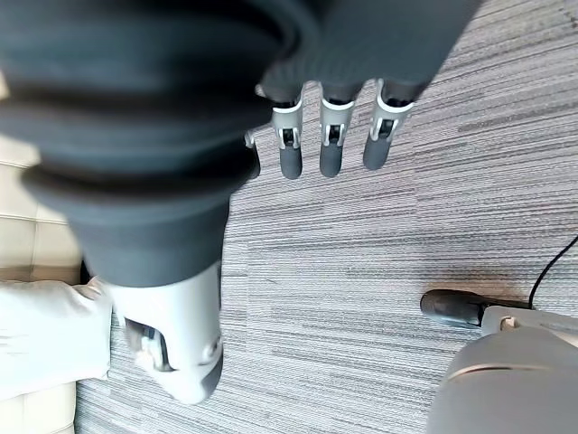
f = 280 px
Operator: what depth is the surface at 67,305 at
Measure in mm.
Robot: Its depth is about 1008 mm.
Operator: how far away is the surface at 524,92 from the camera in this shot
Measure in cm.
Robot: It's roughly 52.5 cm from the lens.
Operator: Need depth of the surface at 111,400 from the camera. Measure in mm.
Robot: Its depth is about 1091 mm.
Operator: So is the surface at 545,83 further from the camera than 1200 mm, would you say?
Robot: no
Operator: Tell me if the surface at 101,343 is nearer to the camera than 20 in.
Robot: no
